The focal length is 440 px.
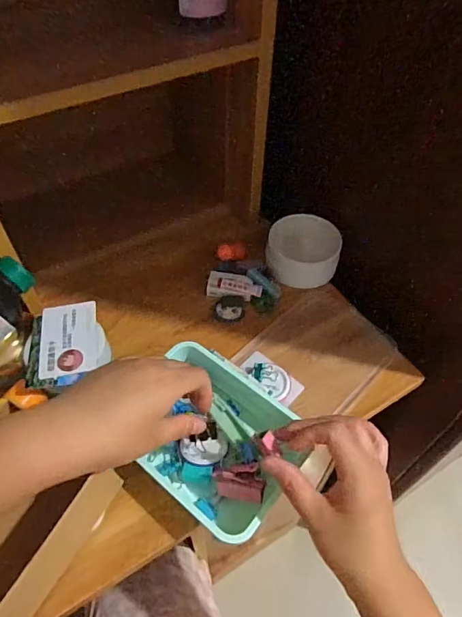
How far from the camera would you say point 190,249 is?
618 millimetres

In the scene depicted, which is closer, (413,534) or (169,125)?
(169,125)

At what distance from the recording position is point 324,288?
0.559m

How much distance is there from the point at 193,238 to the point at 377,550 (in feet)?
1.442

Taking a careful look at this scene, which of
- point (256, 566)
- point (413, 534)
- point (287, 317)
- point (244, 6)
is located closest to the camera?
point (244, 6)

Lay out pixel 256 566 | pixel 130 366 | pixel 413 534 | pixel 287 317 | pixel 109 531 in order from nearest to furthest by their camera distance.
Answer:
1. pixel 130 366
2. pixel 109 531
3. pixel 287 317
4. pixel 256 566
5. pixel 413 534

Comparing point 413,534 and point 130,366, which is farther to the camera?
point 413,534

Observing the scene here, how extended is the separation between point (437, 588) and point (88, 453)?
3.644 ft

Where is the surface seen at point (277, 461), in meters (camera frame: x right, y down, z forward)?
(0.036, 0.117, 0.338)

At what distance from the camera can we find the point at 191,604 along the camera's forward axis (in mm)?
535

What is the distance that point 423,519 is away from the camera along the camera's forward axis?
3.612 ft

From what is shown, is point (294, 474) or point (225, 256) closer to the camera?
point (294, 474)

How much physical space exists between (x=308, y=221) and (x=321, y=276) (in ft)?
0.232

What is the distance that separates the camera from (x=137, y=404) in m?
0.310

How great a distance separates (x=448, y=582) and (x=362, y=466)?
0.997 meters

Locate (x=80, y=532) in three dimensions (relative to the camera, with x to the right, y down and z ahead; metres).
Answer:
(-0.130, 0.194, 0.380)

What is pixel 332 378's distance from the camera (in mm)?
484

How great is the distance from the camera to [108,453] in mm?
303

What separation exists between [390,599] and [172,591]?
331mm

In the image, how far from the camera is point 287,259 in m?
0.559

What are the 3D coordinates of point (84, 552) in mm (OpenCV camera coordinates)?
(-125, 209, 376)

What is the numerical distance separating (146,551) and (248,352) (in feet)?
0.730

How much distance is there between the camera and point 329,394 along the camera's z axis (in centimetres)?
47.1
